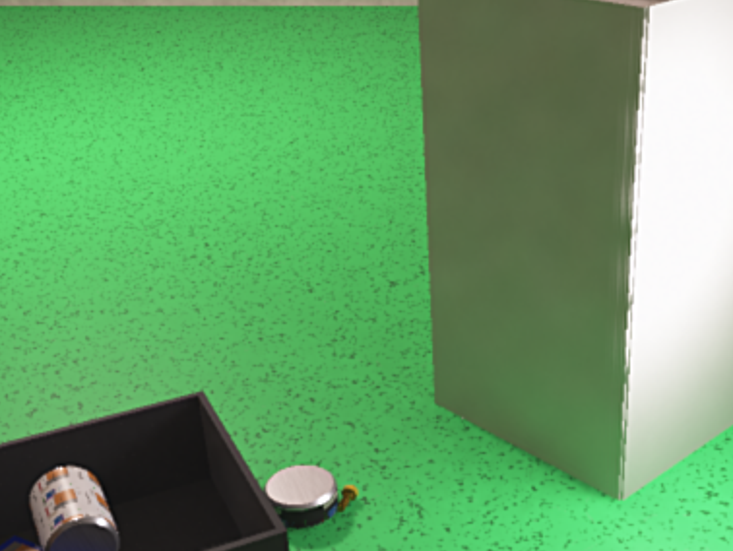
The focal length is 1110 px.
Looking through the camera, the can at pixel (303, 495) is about 4 feet away.
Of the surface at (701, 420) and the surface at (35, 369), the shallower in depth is the surface at (701, 420).
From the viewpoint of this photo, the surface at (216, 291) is 6 feet away.
